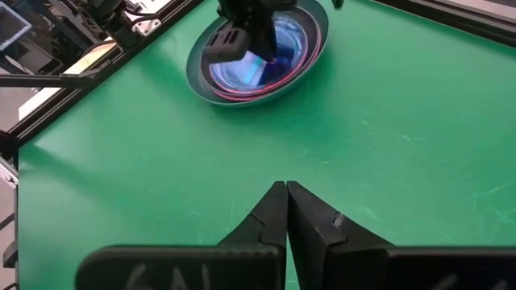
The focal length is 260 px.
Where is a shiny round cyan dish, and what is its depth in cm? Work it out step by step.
Location: (243, 83)
Edge pixels: (187, 73), (326, 40)
Apparent size = sqrt((326 - 187)^2 + (73 - 40)^2) = 143 px
Physical size ≈ 23.2 cm
Distance = focal length * physical size / apparent size = 260 * 23.2 / 143 = 42.2 cm
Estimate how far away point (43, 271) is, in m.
0.394
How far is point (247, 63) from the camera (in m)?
0.421
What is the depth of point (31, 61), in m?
2.198
